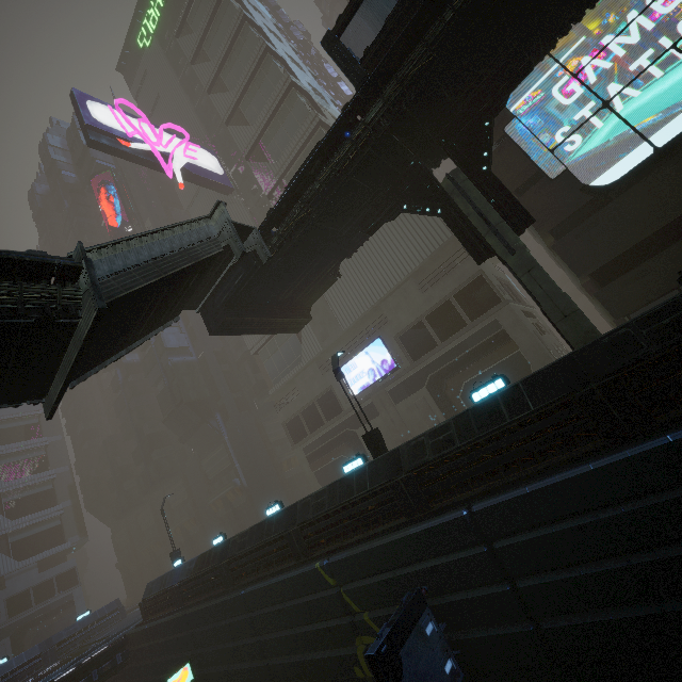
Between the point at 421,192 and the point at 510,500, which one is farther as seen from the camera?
the point at 421,192

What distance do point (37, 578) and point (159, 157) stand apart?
6059 cm

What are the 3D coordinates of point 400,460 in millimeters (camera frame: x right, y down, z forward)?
(1995, 4043, 11500)

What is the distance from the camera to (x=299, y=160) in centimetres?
3325

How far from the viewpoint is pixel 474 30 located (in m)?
9.95

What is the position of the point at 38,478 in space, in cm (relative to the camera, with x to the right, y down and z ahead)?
(-4903, 2240, 5534)

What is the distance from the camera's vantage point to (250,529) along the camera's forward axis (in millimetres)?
16438

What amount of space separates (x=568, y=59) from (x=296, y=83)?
2580 cm

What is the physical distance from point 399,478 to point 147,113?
62.0 meters

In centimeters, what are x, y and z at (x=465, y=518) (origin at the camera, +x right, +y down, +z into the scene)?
(332, 474, 911)

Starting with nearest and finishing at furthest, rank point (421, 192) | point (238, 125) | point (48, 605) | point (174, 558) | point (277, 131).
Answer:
point (421, 192) < point (174, 558) < point (277, 131) < point (238, 125) < point (48, 605)

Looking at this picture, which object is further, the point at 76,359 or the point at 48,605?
the point at 48,605

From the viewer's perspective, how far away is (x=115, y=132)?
97.8ft

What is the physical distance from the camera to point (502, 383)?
10.4 m

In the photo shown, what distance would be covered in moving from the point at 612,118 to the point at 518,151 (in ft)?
12.4

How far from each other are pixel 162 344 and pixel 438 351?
112 ft

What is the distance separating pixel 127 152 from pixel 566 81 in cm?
3294

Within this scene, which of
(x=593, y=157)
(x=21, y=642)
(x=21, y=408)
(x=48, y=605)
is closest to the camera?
(x=593, y=157)

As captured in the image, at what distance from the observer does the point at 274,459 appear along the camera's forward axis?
39.7m

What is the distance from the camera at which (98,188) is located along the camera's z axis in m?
57.0

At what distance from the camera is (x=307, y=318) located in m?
19.9

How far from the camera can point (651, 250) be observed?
15625mm

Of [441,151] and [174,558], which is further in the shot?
[174,558]
